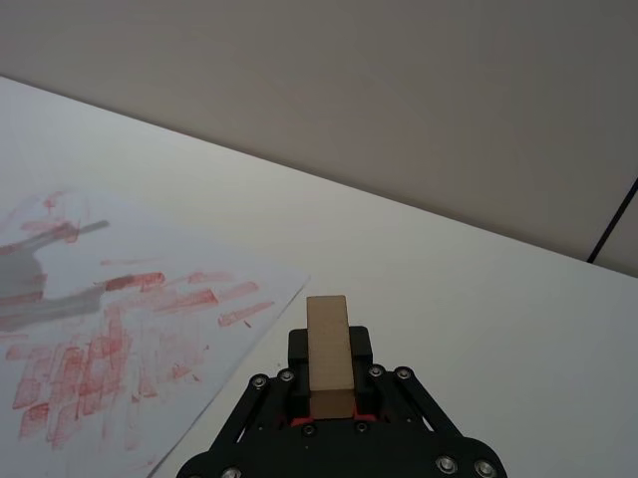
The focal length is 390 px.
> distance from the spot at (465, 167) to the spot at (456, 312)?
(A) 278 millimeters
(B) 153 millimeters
B
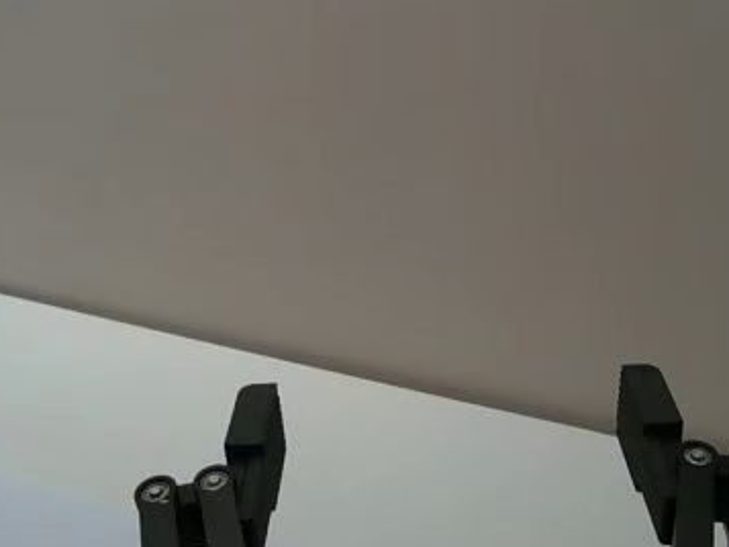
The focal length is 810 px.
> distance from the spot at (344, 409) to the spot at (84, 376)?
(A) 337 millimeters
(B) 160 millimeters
B
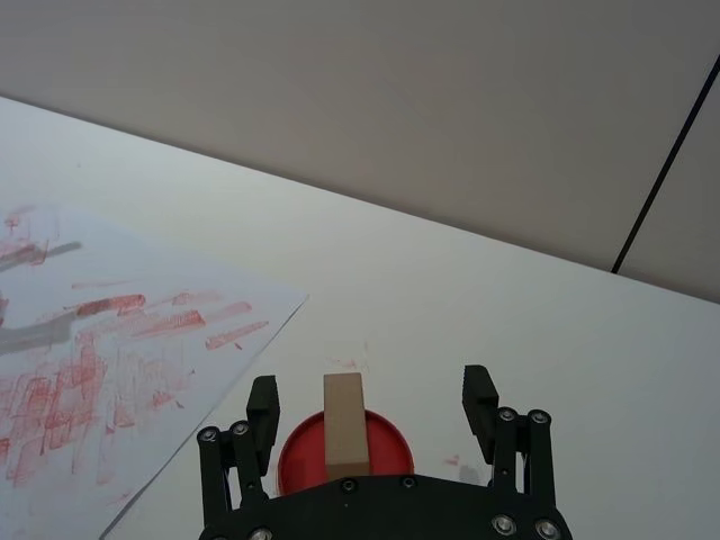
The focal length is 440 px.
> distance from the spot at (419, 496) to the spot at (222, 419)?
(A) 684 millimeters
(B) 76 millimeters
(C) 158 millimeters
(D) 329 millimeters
C
